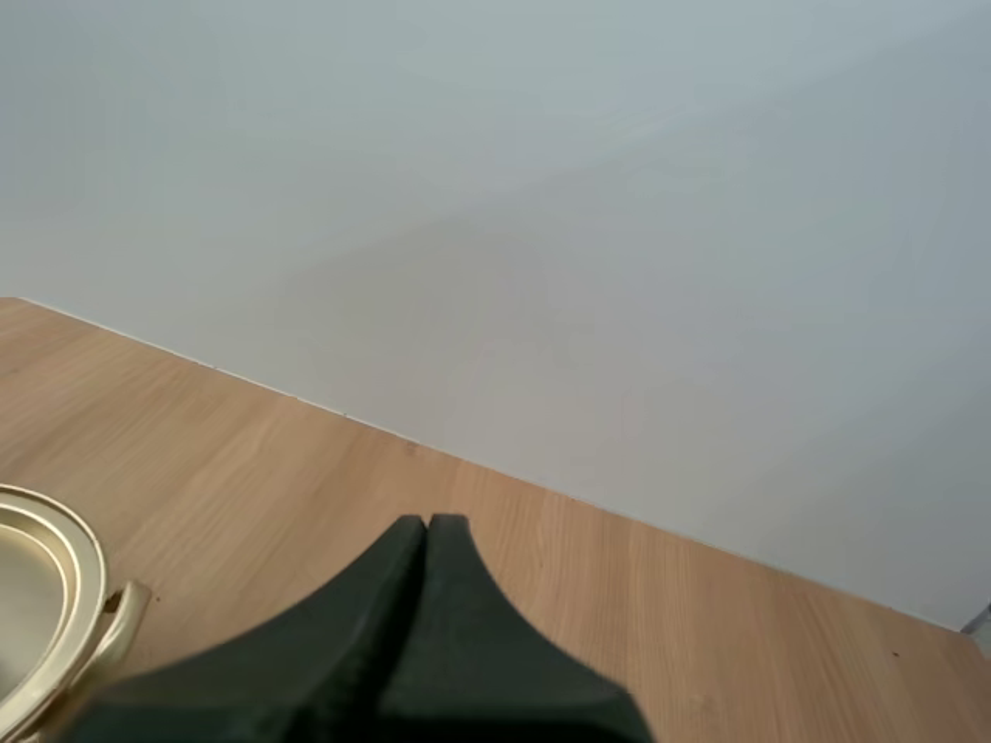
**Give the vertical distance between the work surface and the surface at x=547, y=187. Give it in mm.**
It's 257 mm up.

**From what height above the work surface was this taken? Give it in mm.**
The camera is at 358 mm.

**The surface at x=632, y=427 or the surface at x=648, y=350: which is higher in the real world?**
It's the surface at x=648, y=350.

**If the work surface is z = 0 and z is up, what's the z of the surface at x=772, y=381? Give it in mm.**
It's 173 mm up.

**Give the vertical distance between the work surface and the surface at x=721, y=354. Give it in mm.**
Its height is 181 mm.

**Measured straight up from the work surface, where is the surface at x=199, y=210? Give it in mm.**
It's 151 mm up.

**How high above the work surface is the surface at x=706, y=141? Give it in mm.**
Its height is 319 mm.

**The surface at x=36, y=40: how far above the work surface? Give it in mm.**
Its height is 241 mm.

